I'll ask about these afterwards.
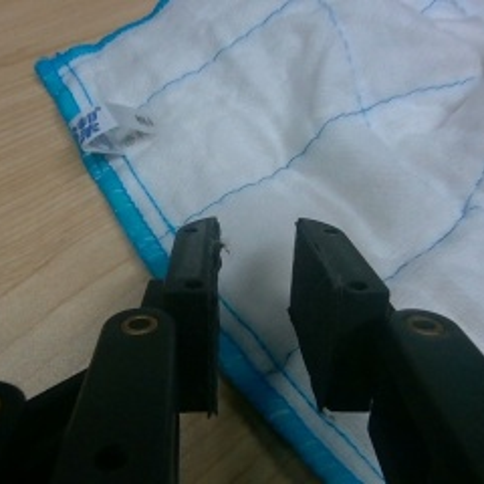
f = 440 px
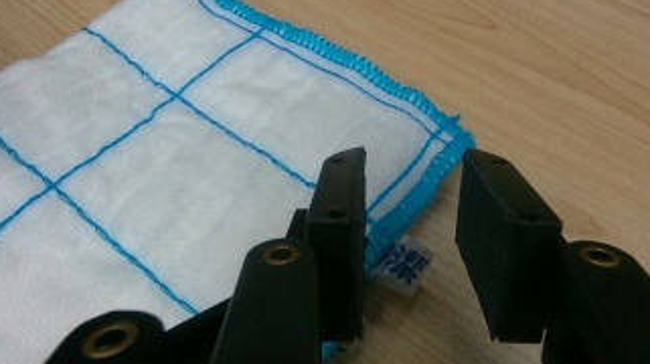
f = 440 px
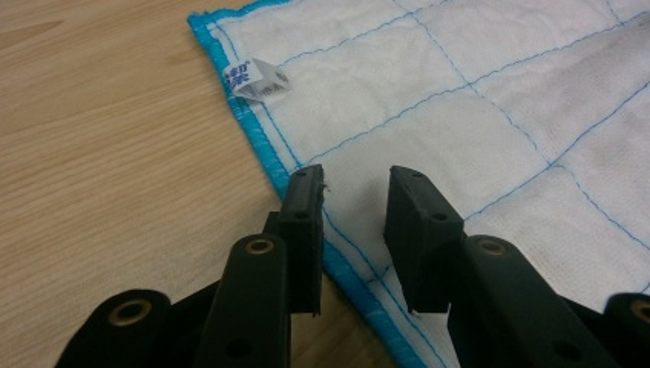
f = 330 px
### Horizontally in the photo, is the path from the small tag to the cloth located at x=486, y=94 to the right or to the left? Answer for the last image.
right

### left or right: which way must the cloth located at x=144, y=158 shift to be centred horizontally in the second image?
right

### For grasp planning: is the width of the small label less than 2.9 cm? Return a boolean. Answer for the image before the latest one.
true

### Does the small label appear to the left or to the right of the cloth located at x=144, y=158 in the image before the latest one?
right

